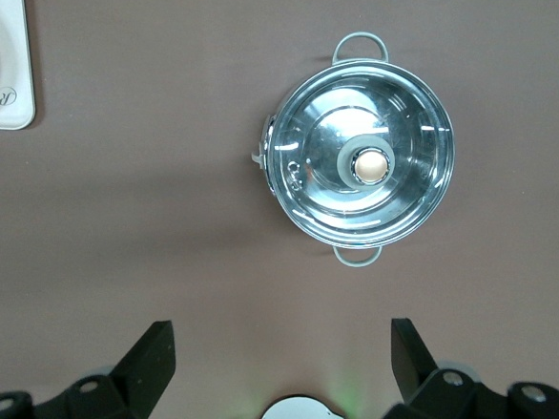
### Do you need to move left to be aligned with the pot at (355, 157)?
nope

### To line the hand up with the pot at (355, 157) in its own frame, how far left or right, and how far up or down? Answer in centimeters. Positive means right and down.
(6.9, -6.8)

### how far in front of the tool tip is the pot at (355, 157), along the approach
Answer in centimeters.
27.5

